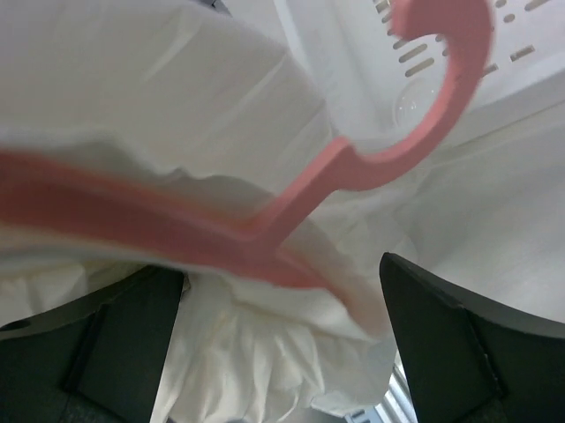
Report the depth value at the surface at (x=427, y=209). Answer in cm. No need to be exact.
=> roughly 37 cm
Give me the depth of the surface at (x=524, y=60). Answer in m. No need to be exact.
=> roughly 0.32 m
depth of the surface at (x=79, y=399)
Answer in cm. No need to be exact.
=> roughly 7 cm
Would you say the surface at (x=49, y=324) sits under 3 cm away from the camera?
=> nope
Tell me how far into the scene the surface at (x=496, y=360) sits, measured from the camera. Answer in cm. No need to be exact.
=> roughly 7 cm
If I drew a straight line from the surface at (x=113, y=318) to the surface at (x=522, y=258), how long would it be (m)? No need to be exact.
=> roughly 0.36 m
